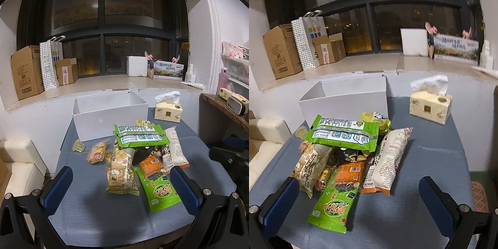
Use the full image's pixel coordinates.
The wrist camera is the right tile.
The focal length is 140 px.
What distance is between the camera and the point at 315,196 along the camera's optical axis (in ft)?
0.89

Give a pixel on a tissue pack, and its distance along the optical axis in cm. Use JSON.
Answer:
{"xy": [430, 108], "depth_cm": 43.4}

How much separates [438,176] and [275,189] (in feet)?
1.34

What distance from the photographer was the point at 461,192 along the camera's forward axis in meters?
0.25

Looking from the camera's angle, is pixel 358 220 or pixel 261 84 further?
pixel 261 84

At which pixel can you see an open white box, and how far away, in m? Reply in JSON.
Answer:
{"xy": [346, 106], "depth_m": 0.427}

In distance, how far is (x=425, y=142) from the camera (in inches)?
15.10

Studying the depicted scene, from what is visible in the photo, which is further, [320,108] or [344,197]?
[320,108]

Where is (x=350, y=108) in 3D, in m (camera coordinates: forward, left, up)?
(0.432, 0.068, 0.049)

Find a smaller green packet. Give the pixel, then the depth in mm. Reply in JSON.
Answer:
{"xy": [332, 206], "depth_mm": 232}

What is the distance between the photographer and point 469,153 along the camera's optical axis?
0.70 m

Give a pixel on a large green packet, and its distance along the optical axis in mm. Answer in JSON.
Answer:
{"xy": [344, 134], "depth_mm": 290}

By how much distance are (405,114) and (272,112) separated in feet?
2.96

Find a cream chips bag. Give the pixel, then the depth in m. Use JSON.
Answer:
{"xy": [311, 164], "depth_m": 0.271}

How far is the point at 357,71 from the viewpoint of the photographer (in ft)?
1.97

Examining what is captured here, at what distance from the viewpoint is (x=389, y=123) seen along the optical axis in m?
0.39

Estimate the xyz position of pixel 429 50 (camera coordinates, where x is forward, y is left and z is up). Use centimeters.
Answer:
(73.3, -34.1, 44.2)

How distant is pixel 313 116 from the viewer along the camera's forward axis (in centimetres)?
45.5

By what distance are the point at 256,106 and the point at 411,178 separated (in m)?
1.18

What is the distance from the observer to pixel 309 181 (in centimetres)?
25.7

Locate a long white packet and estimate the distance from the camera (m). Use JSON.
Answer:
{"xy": [388, 160], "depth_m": 0.268}

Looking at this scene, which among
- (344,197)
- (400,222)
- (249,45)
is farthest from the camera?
(249,45)

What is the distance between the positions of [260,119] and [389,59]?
104.2 centimetres
